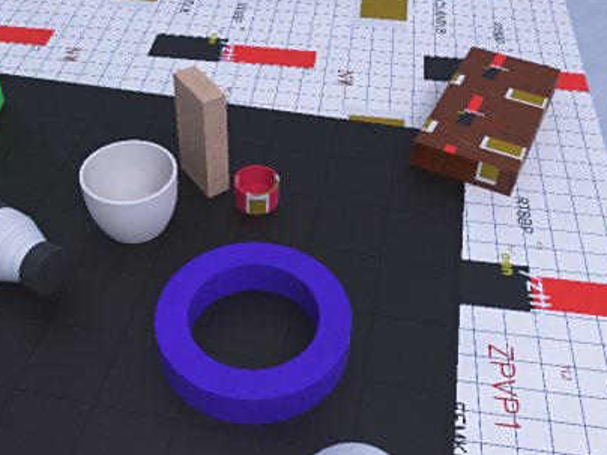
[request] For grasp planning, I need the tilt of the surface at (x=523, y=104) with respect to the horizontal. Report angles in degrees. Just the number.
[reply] 0
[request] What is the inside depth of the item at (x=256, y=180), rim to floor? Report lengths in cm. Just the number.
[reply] 1.6
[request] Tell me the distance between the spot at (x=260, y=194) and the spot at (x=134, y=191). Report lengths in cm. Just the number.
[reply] 9.1
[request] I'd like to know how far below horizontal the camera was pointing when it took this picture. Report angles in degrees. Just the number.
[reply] 45
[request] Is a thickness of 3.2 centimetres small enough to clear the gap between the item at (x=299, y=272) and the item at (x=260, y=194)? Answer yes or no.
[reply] yes
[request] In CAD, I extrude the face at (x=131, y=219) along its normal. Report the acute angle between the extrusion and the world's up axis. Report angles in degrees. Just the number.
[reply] 84
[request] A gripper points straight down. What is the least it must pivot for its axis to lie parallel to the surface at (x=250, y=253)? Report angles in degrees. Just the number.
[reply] 90
